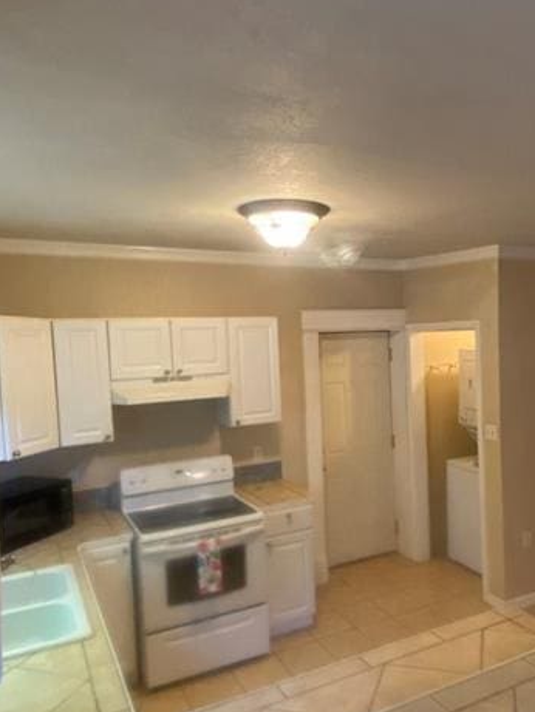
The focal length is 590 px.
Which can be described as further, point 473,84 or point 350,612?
point 350,612

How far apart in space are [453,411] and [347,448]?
3.38ft

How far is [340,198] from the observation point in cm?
246

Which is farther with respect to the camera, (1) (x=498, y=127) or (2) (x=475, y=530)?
(2) (x=475, y=530)

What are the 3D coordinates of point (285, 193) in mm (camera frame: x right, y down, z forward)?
(77, -641, 2385)

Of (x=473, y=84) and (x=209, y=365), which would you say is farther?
(x=209, y=365)

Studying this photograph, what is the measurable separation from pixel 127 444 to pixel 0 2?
3102 millimetres

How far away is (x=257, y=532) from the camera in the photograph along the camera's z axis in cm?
349

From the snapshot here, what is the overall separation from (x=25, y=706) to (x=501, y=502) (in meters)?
3.16

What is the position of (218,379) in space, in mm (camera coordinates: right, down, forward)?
(-297, 152, 3780)

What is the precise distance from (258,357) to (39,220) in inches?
60.4

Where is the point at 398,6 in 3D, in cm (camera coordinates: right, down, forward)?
(23, -62, 106)

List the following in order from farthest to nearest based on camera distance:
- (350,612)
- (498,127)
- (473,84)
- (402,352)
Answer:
(402,352), (350,612), (498,127), (473,84)

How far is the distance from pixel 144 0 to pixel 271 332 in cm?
290

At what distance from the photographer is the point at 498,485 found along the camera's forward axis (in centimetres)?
393

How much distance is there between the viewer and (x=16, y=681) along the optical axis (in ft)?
6.23

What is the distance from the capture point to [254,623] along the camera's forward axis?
346 centimetres

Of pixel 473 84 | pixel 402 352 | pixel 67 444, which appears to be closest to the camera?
pixel 473 84

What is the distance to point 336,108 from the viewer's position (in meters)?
1.51

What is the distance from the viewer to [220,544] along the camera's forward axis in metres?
3.37

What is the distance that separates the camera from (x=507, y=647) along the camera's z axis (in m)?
2.89

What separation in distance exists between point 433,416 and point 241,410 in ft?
6.33

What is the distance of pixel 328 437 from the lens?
4751mm
